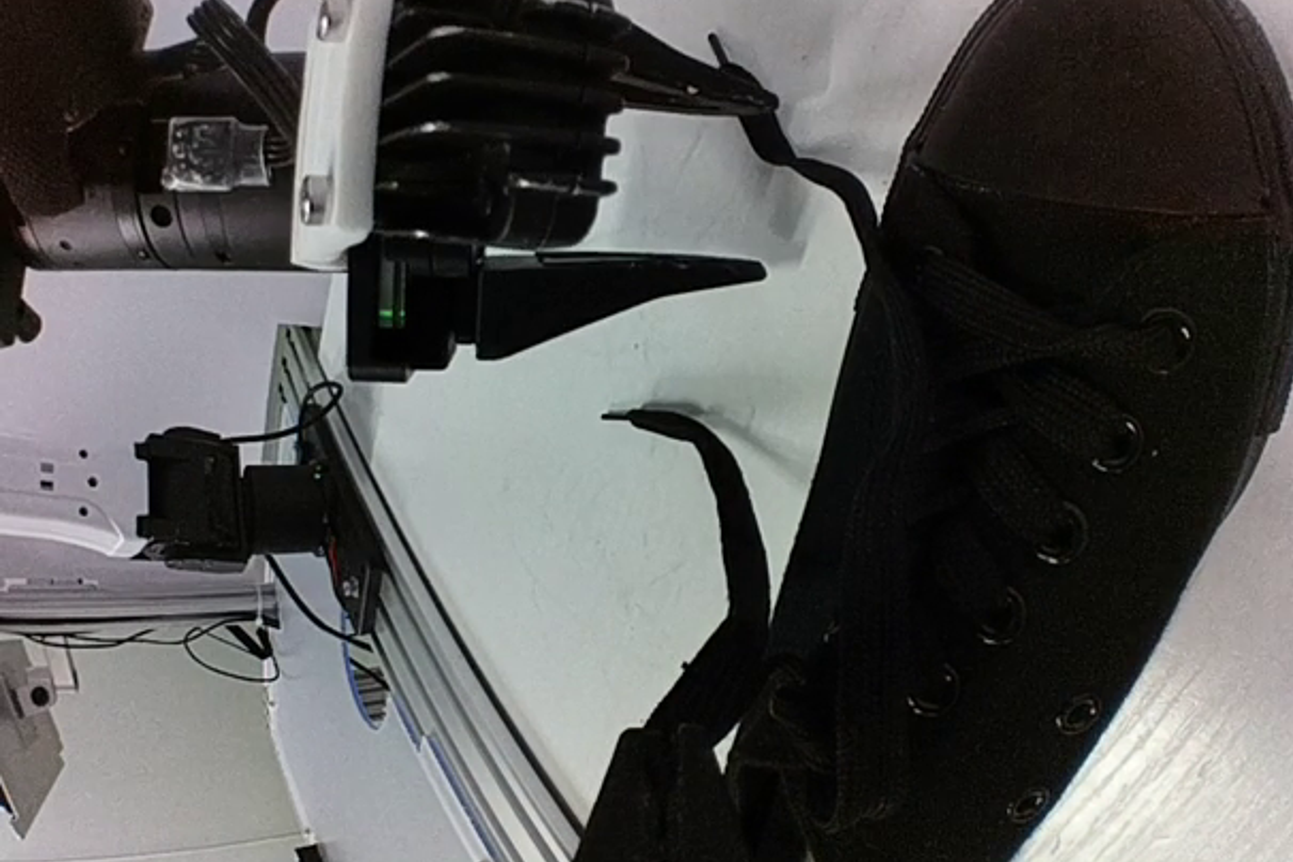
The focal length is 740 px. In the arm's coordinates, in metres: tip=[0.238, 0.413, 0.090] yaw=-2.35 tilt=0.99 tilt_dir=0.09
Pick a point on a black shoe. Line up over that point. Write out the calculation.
Black shoe: pixel (1070, 359)
Spot straight below the gripper: (824, 697)
Error right in the picture ≈ 0.039 m
Error up in the picture ≈ 0.054 m
Picture right, in the arm's axes = (cos(yaw), sin(yaw)) = (cos(-2.35), sin(-2.35)) = (-0.703, -0.711)
Picture up, in the arm's axes = (-sin(yaw), cos(yaw)) = (0.711, -0.703)
Move = error right * picture right + error up * picture up = 0.039 * (-0.703, -0.711) + 0.054 * (0.711, -0.703) = (0.011, -0.066) m
Goal = tip + move = (0.238, 0.413) + (0.011, -0.066) = (0.249, 0.347) m
Distance to move = sqrt(0.011^2 + (-0.066)^2) = 0.067 m
Already lined up (within 0.02 m)? 0.067 >= 0.02, so no
